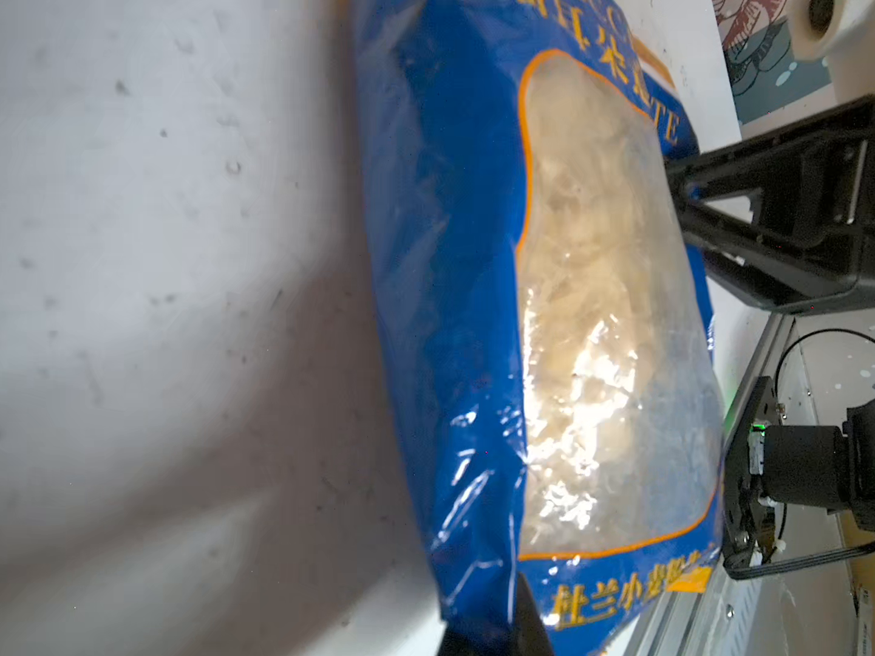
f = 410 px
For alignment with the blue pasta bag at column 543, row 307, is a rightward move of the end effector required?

yes

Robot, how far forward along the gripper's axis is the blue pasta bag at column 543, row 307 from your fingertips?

The blue pasta bag at column 543, row 307: 2.8 centimetres.

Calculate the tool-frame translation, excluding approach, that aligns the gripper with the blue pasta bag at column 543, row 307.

It's 1.3 centimetres to the right and 5.4 centimetres up.

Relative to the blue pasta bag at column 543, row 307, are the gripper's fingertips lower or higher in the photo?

The gripper's fingertips are lower in the photo.

